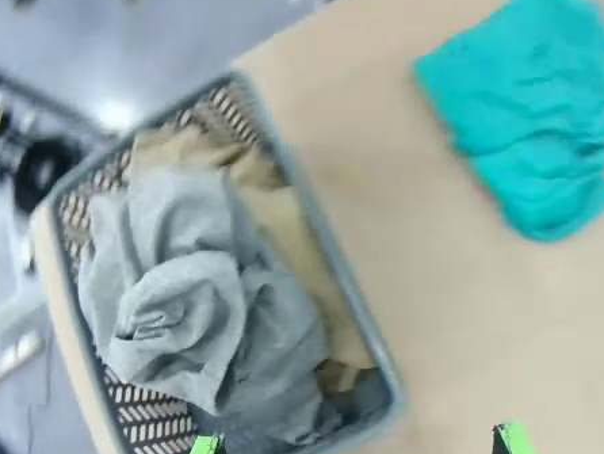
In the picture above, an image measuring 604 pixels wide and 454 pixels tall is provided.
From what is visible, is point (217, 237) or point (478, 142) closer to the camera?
point (217, 237)

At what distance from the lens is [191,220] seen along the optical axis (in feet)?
0.995

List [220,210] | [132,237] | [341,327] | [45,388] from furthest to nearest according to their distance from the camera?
1. [45,388]
2. [341,327]
3. [132,237]
4. [220,210]

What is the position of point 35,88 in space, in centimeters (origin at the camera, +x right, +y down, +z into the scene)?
(-122.8, -64.2, 198.0)

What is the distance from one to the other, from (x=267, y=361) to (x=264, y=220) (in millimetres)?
99

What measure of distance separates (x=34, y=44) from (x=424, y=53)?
227.5cm

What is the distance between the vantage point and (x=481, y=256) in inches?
16.43

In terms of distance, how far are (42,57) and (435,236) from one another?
7.337 feet

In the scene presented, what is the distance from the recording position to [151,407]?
40.5cm

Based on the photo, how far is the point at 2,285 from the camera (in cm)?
173.2

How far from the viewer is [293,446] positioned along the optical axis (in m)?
0.422

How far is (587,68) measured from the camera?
38.8 cm

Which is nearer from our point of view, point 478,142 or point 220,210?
point 220,210

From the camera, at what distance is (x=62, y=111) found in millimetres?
1364

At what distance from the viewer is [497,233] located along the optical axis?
417 millimetres

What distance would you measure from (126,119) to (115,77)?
22.3cm

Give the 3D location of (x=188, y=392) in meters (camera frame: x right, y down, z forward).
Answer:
(-0.077, 0.109, 0.312)

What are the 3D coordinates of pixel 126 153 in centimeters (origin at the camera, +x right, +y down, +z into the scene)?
(-15.5, -6.5, 41.4)

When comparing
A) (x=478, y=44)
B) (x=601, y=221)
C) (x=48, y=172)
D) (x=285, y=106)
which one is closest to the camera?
(x=601, y=221)

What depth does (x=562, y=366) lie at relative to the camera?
1.225 feet

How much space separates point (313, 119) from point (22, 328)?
1680 mm

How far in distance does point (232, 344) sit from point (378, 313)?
0.181 metres
